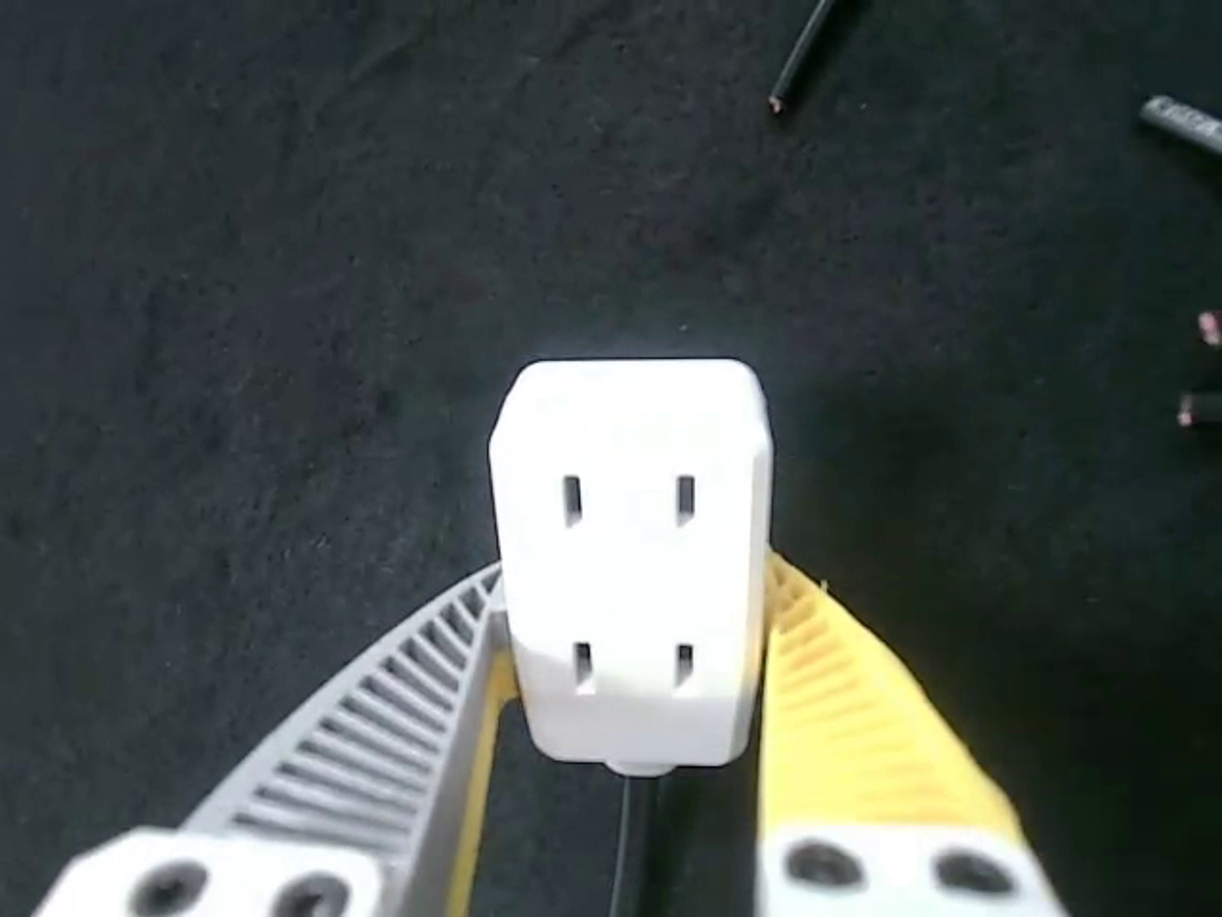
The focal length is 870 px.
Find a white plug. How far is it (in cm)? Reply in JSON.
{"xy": [634, 463], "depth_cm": 9.3}
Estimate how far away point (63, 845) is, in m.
0.163
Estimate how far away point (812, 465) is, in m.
0.127
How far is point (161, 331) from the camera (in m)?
0.156
